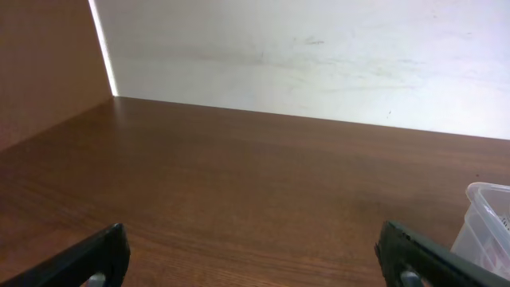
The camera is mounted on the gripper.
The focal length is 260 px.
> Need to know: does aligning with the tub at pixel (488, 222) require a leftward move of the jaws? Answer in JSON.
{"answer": false}
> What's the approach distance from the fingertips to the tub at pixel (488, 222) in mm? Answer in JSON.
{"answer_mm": 96}
